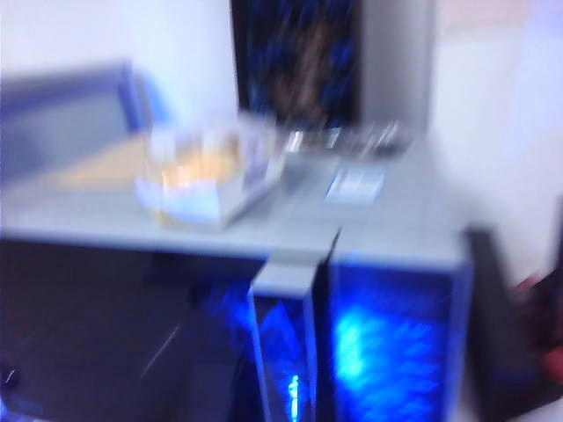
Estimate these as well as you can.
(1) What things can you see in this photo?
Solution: Though it's blurry, there is a grey desk with a white container, a small pale flat item and a tan flat item on it, a dark panel behind, and a blue glow underneath.
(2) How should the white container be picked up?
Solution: Grip it gently by its sides and keep it level so that nothing inside spills, ideally after getting a sharper view.
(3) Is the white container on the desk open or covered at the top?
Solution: It looks open at the top, with something yellowish showing inside.
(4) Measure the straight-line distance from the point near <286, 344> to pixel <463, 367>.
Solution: About 36.7 centimeters, straight-line.
